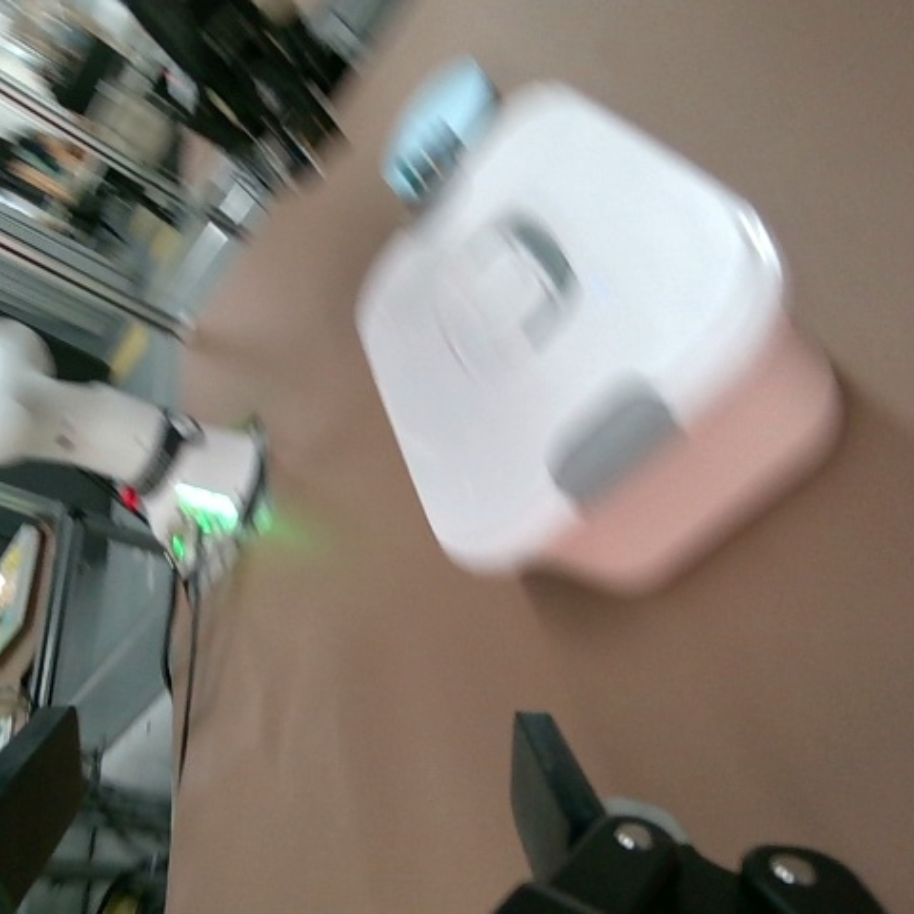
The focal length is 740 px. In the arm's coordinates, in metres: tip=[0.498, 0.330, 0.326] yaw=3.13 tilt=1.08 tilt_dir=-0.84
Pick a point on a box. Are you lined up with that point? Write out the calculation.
Box: at (577, 400)
Going straight down, the gripper lands at: (897, 832)
Offset right in the image ≈ -0.024 m
Offset up in the image ≈ 0.200 m
Image right, in the arm's axes = (cos(yaw), sin(yaw)) = (cos(3.13), sin(3.13)) = (-1.000, 0.012)
Image up, in the arm's axes = (-sin(yaw), cos(yaw)) = (-0.012, -1.000)
Move = offset right × image right + offset up × image up = -0.024 × (-1.000, 0.012) + 0.200 × (-0.012, -1.000) = (0.022, -0.200) m
New position = tip + move = (0.498, 0.330) + (0.022, -0.200) = (0.520, 0.130) m
Length of the move = √(0.022² + (-0.200)²) = 0.201 m
Lined up (within 0.02 m)? 0.201 ≥ 0.02, so no
